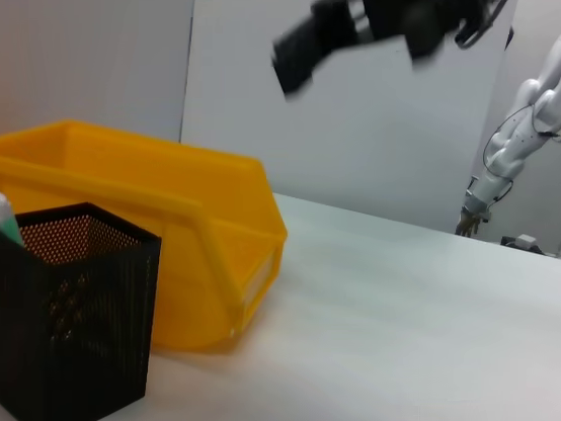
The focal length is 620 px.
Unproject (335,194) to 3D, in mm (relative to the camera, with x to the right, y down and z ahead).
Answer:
(77, -22, 866)

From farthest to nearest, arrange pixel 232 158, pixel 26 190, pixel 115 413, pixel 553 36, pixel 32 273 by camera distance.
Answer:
pixel 553 36 → pixel 232 158 → pixel 26 190 → pixel 115 413 → pixel 32 273

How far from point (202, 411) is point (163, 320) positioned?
0.247ft

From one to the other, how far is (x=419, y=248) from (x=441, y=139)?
0.563 feet

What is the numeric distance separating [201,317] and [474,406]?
0.662ft

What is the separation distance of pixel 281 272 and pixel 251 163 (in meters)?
0.134

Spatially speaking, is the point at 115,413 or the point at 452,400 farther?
the point at 452,400

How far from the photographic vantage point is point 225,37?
83.1cm

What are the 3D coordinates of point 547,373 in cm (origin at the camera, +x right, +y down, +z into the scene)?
(21.1, 13.0, 50.1)

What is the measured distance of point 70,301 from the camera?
315mm

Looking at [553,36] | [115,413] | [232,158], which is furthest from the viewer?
[553,36]

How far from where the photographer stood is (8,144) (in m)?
0.463

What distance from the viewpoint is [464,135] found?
808 mm

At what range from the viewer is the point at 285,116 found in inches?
33.36

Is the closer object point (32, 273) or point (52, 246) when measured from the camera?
point (32, 273)

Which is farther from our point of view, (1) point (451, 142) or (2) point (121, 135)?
(1) point (451, 142)

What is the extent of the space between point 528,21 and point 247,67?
1951 millimetres

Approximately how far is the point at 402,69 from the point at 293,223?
24.8 cm

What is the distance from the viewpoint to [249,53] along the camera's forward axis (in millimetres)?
831

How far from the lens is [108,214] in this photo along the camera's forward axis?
1.247ft

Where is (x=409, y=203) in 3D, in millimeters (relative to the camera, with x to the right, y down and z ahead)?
(176, -9, 849)

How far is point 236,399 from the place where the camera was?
40.2 centimetres

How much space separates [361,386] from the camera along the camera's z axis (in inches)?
17.30
